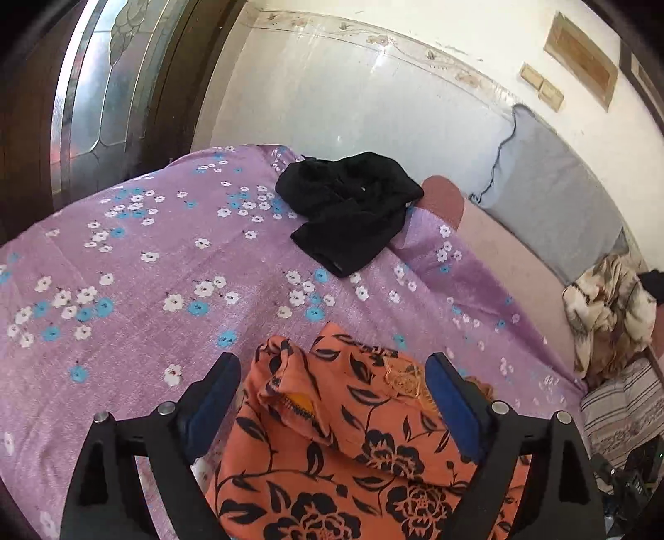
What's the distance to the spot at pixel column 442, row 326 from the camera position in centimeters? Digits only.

42.3

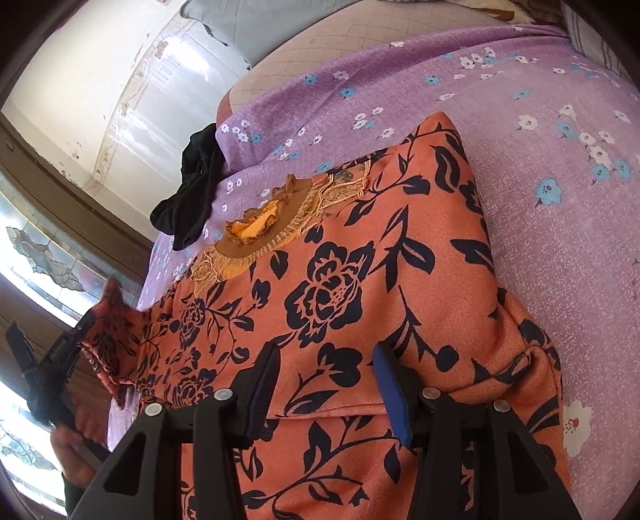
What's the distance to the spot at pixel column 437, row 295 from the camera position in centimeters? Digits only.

10.2

